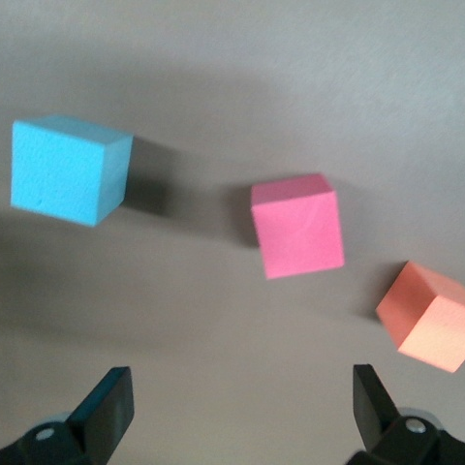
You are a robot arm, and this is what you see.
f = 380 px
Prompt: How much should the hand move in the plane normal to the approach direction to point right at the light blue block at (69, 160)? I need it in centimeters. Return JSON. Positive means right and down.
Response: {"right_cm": -11.9, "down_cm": -9.8}

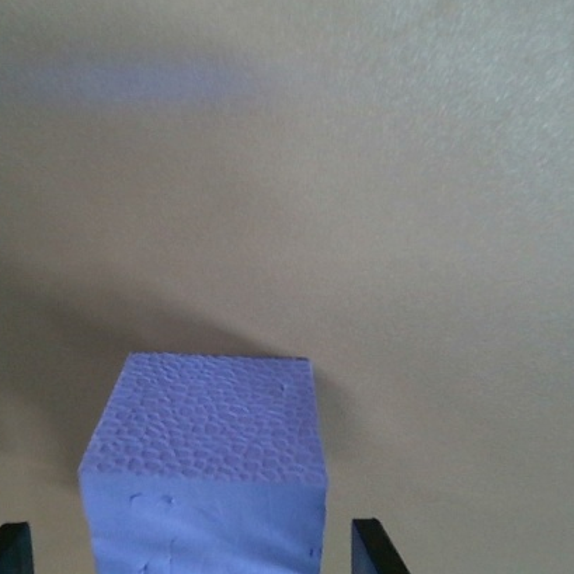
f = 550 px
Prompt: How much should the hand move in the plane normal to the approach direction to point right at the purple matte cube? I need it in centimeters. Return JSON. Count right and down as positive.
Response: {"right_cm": 0.4, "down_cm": -3.2}

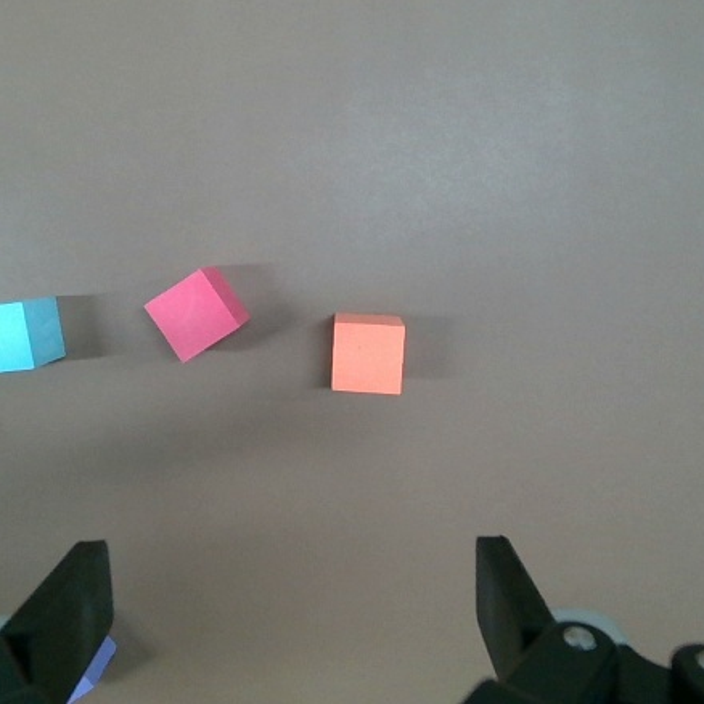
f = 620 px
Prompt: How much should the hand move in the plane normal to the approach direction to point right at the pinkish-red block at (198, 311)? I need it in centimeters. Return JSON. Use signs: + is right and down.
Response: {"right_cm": -10.1, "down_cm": -2.6}

